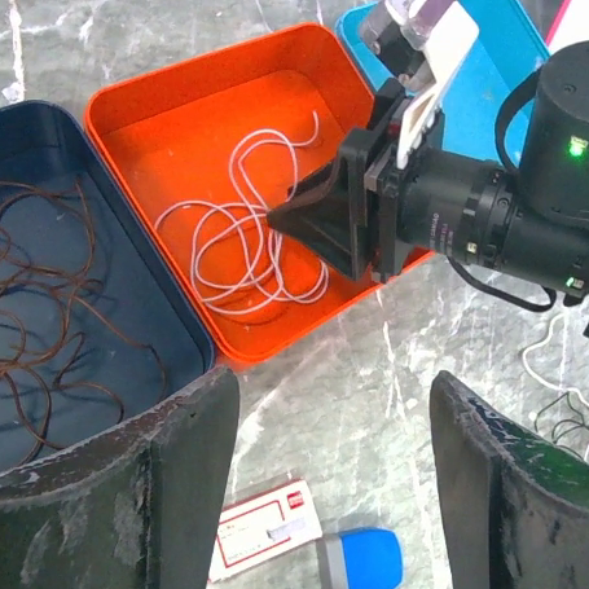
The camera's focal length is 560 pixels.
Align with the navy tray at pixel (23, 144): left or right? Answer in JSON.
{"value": "left"}
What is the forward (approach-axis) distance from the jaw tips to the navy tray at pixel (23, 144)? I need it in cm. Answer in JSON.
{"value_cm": 20.6}
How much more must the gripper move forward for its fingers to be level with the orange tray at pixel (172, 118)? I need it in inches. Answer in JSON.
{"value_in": 10.6}
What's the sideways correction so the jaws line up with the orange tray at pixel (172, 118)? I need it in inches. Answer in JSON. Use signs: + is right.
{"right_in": -4.9}
